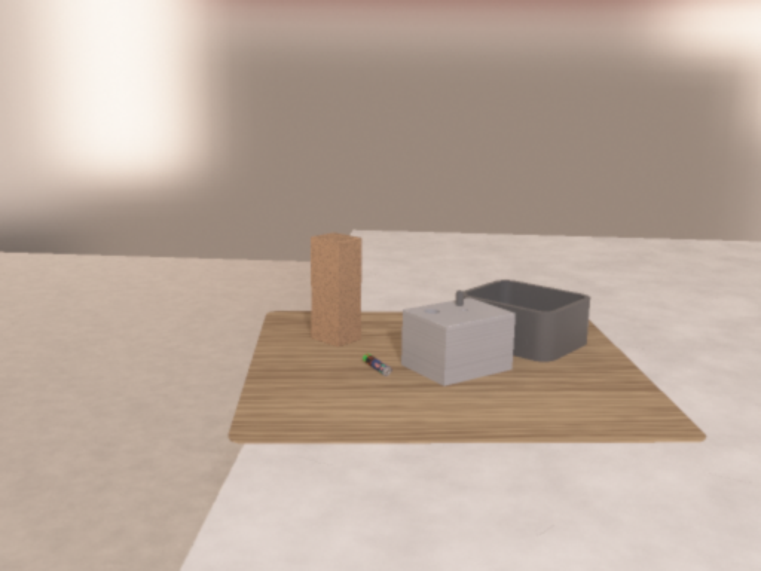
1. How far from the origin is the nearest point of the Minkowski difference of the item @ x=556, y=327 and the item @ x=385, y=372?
5 in
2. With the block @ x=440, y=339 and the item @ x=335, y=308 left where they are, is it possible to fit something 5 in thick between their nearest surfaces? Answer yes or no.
no
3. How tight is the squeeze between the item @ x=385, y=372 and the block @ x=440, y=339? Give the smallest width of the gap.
1 in
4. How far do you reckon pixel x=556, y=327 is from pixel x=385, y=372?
8 in
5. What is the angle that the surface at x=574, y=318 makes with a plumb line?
0 deg
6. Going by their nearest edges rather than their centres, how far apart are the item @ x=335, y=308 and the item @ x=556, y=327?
4 in
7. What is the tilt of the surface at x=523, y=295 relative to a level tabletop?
90 deg
